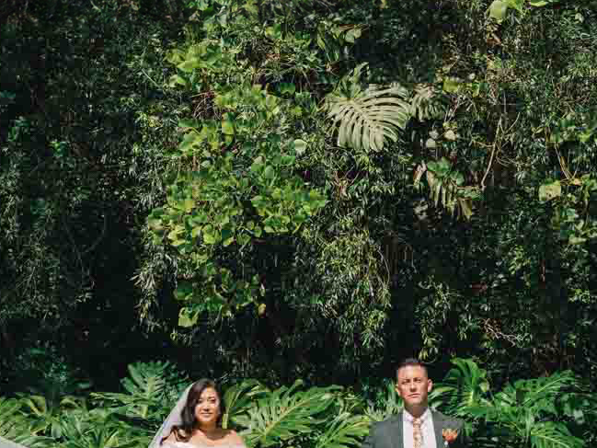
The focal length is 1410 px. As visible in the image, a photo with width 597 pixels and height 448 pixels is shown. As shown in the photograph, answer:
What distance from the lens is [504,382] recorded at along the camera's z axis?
10.5 meters

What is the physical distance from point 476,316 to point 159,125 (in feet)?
8.64

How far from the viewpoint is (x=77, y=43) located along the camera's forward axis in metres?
10.1

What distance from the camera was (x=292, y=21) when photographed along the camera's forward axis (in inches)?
376

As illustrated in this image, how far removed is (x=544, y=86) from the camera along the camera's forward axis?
367 inches

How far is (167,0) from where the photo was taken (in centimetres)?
983

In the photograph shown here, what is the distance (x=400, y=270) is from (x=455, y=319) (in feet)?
1.97

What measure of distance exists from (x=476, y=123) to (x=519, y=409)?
2.01 meters

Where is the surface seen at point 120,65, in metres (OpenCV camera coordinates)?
(-1.24, -1.11, 9.90)

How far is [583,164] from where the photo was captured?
31.1 feet

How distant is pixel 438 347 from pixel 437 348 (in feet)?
0.13

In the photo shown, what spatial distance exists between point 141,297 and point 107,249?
0.45 metres

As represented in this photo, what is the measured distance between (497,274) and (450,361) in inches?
38.5

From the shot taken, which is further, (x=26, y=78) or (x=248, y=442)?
(x=26, y=78)

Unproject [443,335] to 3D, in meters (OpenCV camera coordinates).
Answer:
(1.08, 0.83, 10.41)

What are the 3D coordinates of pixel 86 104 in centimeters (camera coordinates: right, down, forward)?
(-152, -86, 1013)

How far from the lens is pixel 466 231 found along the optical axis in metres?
9.98

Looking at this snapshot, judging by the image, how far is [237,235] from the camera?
916 cm

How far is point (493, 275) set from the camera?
394 inches
